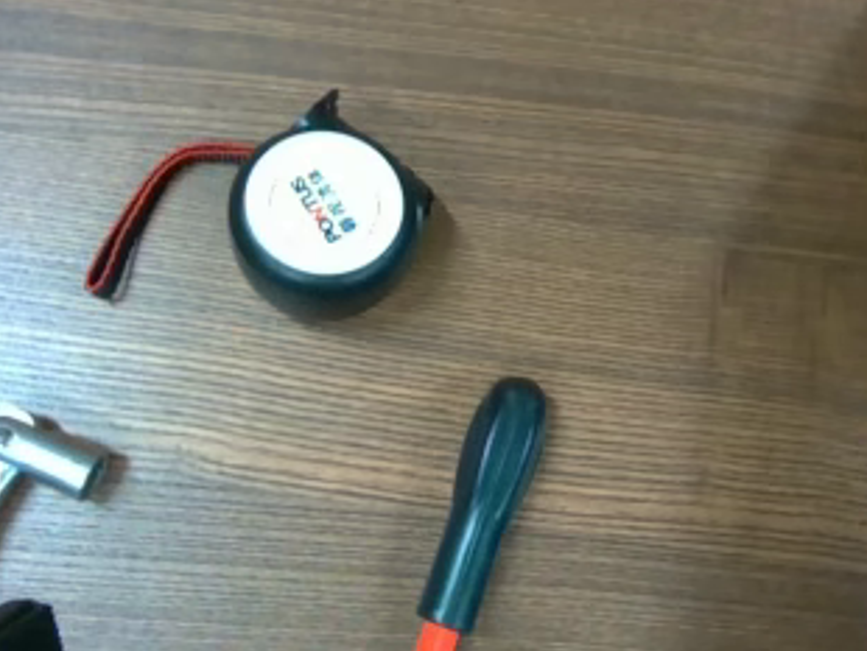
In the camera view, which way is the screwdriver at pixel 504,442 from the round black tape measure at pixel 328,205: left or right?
right
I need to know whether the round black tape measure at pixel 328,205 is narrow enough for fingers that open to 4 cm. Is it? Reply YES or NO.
NO
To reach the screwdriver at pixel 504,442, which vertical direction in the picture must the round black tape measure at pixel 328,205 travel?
down
